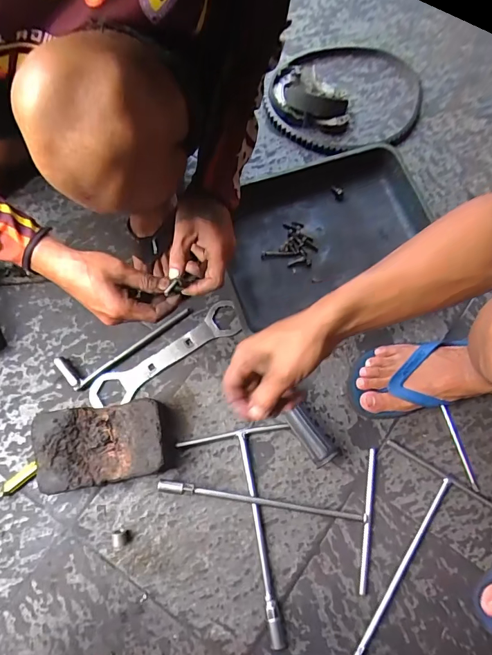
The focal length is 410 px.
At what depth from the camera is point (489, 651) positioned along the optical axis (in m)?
0.55

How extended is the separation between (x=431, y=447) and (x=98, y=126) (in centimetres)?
60.2

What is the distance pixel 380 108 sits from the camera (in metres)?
0.80

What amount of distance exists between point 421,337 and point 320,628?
451mm

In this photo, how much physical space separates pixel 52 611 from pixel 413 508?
523 mm

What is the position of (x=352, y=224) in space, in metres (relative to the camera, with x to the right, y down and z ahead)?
(0.180, -0.173, 0.715)

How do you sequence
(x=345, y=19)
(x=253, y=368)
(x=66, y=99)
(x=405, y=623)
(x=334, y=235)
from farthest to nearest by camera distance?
(x=345, y=19), (x=334, y=235), (x=405, y=623), (x=253, y=368), (x=66, y=99)

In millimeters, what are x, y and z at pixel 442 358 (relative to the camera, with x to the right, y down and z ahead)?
(285, 47, 607)

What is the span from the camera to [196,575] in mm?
557

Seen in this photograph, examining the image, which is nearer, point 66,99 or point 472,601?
point 66,99

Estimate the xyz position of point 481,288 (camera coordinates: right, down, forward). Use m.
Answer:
(0.246, -0.040, 0.441)

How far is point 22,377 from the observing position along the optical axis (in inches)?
24.49

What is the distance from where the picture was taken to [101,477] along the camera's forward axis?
55.1 centimetres

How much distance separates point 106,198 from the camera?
316 mm

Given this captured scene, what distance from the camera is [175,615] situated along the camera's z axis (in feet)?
1.78

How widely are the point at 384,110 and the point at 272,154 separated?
23.8 centimetres

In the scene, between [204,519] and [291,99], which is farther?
[291,99]

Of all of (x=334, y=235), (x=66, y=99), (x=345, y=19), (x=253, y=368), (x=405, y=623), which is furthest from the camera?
(x=345, y=19)

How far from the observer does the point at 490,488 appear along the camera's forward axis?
0.61 metres

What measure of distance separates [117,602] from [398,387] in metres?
0.49

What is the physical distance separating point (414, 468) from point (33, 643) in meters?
0.58

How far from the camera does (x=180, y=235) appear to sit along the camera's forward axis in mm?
461

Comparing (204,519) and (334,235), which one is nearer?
(204,519)
